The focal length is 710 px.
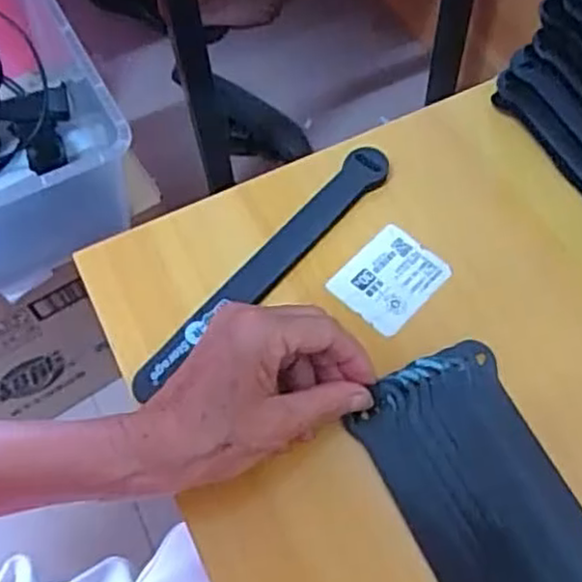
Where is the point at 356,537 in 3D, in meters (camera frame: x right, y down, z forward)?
(0.032, 0.114, 0.338)

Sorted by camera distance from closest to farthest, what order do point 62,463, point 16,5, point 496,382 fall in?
point 62,463 → point 496,382 → point 16,5

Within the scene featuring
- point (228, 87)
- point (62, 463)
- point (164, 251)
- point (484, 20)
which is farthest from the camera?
point (228, 87)

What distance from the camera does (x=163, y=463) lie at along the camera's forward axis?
0.318 meters

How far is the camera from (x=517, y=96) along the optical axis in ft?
1.462

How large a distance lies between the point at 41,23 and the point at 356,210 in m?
0.442

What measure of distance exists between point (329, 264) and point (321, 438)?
107mm

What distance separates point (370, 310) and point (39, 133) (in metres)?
0.470

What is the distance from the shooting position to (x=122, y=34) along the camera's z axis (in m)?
1.293

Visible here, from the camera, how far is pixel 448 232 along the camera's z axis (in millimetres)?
430

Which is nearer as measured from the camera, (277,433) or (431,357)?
(277,433)

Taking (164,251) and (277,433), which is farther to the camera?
(164,251)

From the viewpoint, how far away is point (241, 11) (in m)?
1.240

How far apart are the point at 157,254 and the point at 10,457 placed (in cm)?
14.6

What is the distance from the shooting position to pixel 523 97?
44.3cm

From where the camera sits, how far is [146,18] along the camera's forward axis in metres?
1.257

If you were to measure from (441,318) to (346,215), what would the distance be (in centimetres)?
8.6

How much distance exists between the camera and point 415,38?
3.938 feet

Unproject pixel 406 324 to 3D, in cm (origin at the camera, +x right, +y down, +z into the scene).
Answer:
(6.5, 1.8, 39.0)

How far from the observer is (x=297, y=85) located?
1.284 metres

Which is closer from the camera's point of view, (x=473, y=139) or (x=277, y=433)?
(x=277, y=433)

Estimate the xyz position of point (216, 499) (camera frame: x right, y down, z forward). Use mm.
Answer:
(-34, 97, 347)

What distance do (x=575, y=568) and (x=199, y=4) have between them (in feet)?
3.709
